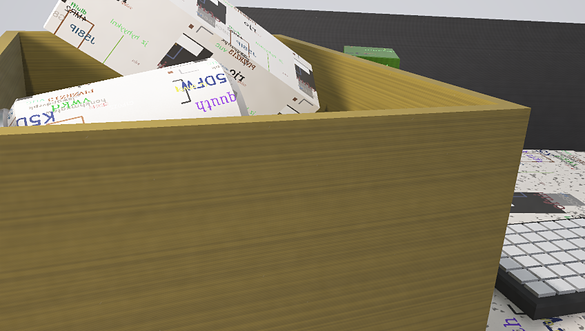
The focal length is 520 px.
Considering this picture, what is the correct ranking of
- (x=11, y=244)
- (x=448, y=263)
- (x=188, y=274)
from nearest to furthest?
1. (x=11, y=244)
2. (x=188, y=274)
3. (x=448, y=263)

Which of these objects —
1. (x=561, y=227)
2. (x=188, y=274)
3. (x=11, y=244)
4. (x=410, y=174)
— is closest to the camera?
(x=11, y=244)

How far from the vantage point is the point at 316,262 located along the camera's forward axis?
0.274m

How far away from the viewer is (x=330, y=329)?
294mm

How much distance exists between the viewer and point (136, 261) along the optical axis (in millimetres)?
236

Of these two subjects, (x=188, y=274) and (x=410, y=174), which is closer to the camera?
(x=188, y=274)

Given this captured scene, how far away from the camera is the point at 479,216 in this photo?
0.309 metres

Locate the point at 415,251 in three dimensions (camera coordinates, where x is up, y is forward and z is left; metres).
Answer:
(-0.049, 0.299, -0.071)

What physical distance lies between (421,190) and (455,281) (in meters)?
0.072

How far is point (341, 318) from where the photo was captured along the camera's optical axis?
0.294 meters

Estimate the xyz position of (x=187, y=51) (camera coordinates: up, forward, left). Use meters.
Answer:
(0.085, 0.390, 0.078)

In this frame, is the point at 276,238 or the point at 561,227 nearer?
the point at 276,238

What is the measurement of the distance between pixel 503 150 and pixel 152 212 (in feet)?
0.648

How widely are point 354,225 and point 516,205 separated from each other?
40.0 cm

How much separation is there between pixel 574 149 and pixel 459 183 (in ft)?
3.562

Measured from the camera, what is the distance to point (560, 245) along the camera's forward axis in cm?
47.6

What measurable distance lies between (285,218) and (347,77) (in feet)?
0.795

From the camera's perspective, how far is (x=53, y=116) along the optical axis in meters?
0.266

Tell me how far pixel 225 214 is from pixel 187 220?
0.018m

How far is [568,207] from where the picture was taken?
60.7 centimetres

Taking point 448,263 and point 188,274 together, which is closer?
point 188,274

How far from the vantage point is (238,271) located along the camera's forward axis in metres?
0.258

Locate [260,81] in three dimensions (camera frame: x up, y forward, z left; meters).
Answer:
(0.066, 0.413, 0.025)
